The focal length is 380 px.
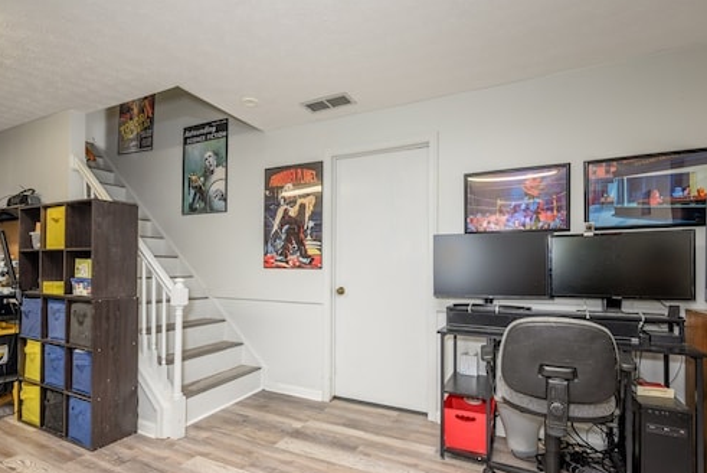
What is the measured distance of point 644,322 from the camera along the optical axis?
2.18m

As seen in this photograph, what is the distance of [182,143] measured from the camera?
3968 mm

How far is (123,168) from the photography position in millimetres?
4358

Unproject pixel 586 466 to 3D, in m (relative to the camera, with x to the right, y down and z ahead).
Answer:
(1.35, 1.34, 2.26)

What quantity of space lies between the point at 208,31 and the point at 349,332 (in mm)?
2416

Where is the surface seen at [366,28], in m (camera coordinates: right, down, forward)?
(0.06, -1.10, 2.15)

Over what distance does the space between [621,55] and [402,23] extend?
56.1 inches

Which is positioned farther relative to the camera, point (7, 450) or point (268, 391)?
point (268, 391)

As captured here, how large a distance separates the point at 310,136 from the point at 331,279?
4.20ft

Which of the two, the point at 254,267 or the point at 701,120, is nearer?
the point at 701,120

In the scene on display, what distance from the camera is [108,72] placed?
2592 mm

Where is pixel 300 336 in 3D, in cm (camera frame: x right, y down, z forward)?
(-49, 91, 340)

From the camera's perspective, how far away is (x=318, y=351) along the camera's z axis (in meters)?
3.32

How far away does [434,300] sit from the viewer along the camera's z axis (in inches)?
117

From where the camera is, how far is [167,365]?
270 centimetres

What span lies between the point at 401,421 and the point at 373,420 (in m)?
0.21

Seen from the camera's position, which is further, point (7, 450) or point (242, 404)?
point (242, 404)

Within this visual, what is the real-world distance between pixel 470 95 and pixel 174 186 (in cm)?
299

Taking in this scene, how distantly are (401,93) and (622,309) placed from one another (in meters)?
2.05

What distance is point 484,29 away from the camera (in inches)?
86.7

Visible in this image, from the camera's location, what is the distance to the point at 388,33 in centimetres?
221
